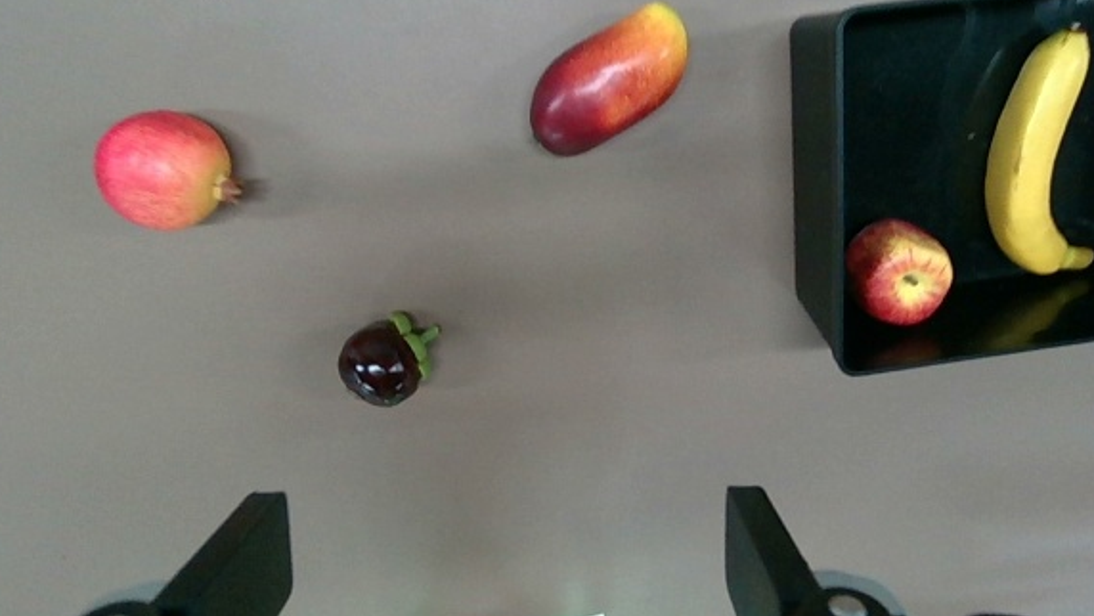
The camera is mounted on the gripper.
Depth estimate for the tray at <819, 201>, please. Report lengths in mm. 497 mm.
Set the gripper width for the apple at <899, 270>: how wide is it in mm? 74 mm.
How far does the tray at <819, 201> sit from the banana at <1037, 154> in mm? 175 mm.
